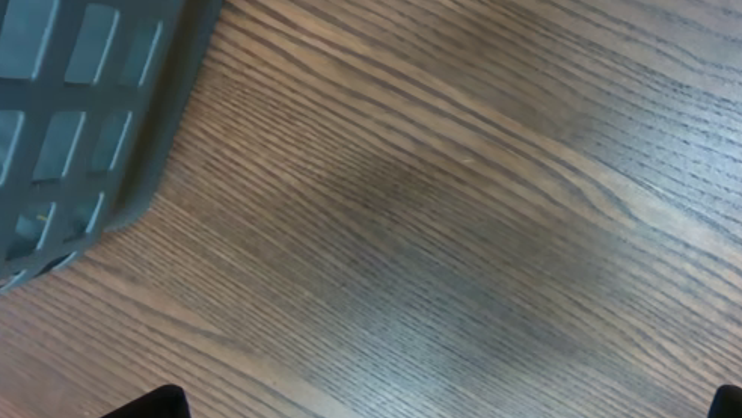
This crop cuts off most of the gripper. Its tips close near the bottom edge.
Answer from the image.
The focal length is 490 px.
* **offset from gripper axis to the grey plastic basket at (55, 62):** 11.7 centimetres left; 5.6 centimetres up
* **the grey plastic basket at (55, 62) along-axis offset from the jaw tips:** 8.5 centimetres
